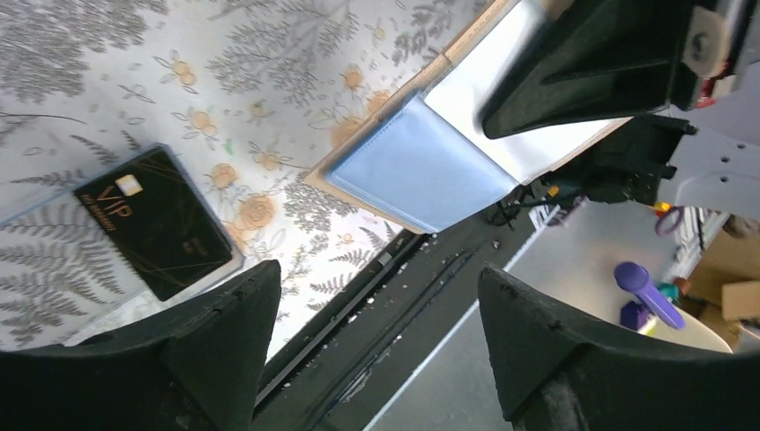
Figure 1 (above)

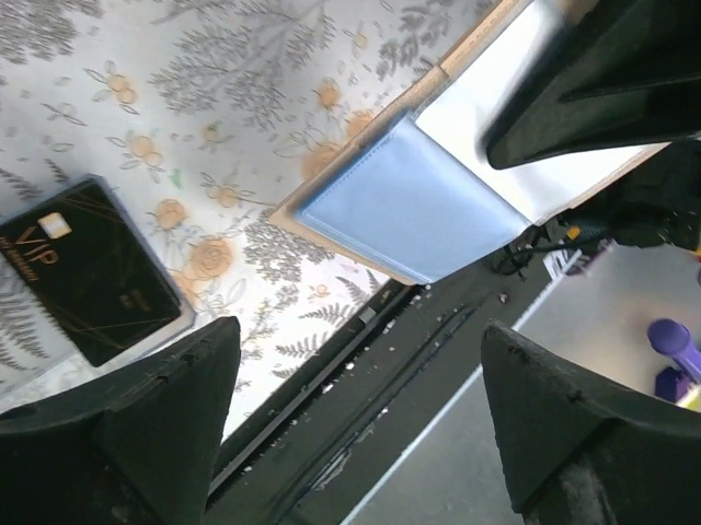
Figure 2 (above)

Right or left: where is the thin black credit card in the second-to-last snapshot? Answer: left
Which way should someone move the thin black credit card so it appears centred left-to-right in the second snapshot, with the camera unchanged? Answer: right
